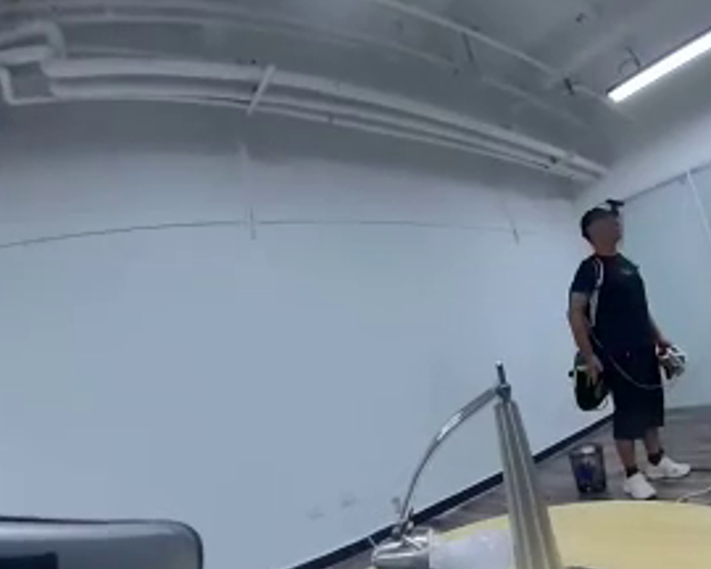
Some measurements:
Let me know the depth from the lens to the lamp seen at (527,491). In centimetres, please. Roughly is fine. 29 cm
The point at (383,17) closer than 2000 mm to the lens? nope
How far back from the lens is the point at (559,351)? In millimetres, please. 3691 mm
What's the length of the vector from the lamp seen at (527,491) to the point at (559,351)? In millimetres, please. 3946 mm
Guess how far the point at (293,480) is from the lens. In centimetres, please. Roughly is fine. 222 cm
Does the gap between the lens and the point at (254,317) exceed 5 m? nope
